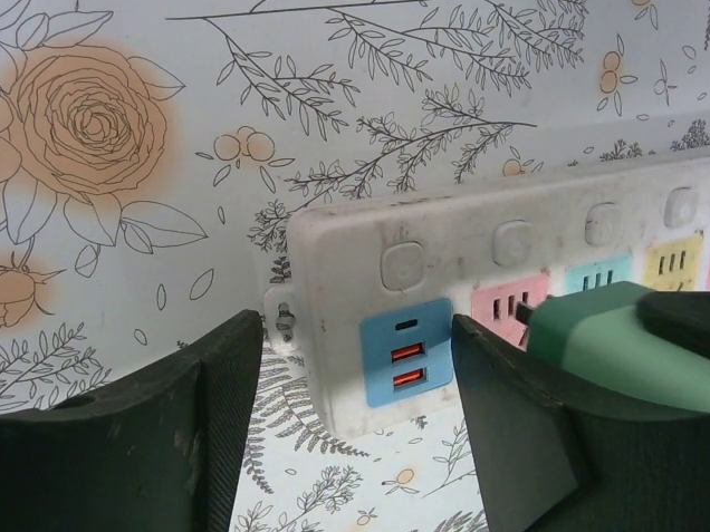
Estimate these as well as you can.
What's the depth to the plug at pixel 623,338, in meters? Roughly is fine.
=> 0.10 metres
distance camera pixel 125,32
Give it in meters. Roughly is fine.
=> 0.12 metres
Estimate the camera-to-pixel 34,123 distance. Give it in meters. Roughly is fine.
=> 0.12 metres
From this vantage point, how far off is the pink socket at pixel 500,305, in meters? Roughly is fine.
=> 0.16 metres
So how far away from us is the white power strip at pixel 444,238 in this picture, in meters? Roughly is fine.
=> 0.14 metres
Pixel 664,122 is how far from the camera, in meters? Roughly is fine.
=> 0.20 metres
